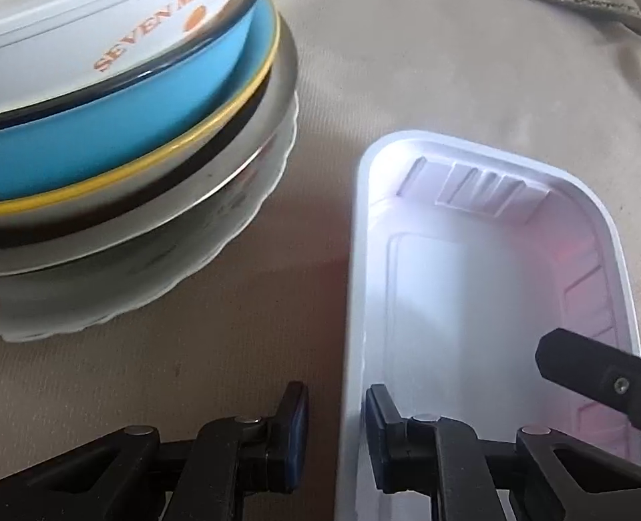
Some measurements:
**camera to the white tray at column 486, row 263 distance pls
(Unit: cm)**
19.2

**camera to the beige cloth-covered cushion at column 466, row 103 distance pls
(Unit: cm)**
26.6

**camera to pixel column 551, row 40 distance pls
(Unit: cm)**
34.9

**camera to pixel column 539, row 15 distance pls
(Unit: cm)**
37.1

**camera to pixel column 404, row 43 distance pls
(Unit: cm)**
28.6

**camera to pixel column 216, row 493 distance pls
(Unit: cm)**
7.2

